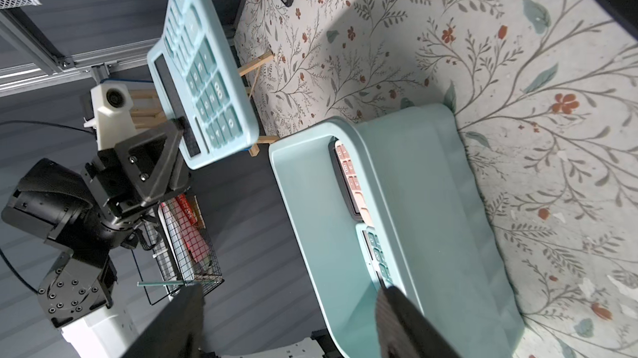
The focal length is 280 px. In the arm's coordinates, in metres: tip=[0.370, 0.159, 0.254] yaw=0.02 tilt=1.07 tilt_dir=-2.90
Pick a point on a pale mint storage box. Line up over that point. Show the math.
Pale mint storage box: at (423, 220)
Going straight down, the gripper lands at: (613, 107)
Offset right in the picture ~ -0.041 m
Offset up in the picture ~ -0.100 m
Picture right, in the arm's axes = (cos(yaw), sin(yaw)) = (cos(0.02), sin(0.02)) = (1.000, 0.020)
Picture up, in the arm's axes = (-sin(yaw), cos(yaw)) = (-0.020, 1.000)
Move = offset right * picture right + offset up * picture up = -0.041 * (1.000, 0.020) + (-0.100) * (-0.020, 1.000) = (-0.039, -0.101) m
New position = tip + move = (0.370, 0.159) + (-0.039, -0.101) = (0.331, 0.058) m
Distance to move = sqrt((-0.039)**2 + (-0.101)**2) = 0.108 m
Already lined up (within 0.02 m)? 0.108 >= 0.02, so no
